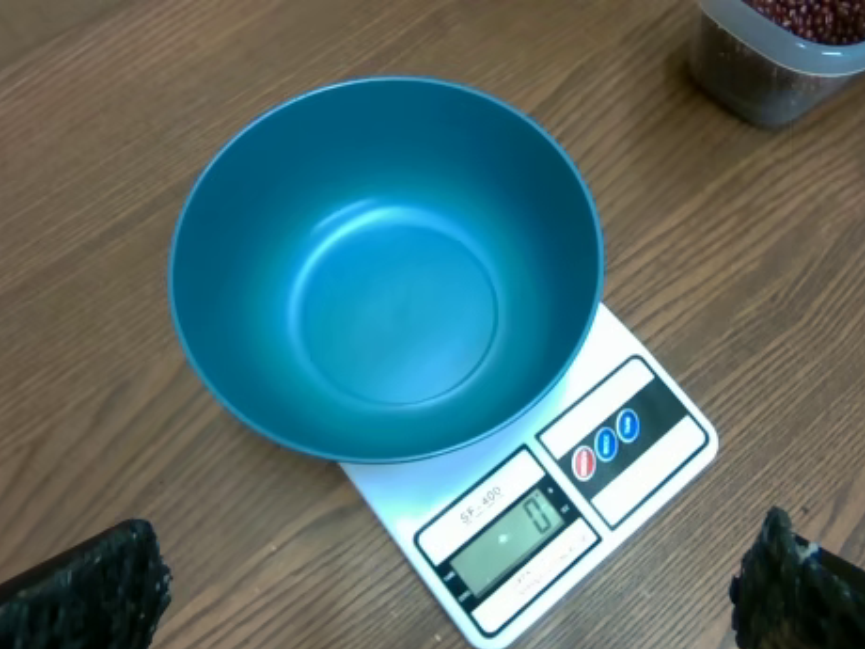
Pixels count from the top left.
- Straight-line distance, gripper fingertips to the display? Use a full sentence.
- The gap from the gripper tips to the display is around 7.5in.
- how far ahead of the gripper tips is the teal bowl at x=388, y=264 along its axis
Use a full sentence.
- In the gripper's forward direction, the gap from the tips to the teal bowl measures 8.6in.
- Which way is the teal bowl from the fingertips, left or right, and how far? Use a full sentence.
- The left-right offset of the teal bowl with respect to the end effector is 1.5in to the left.
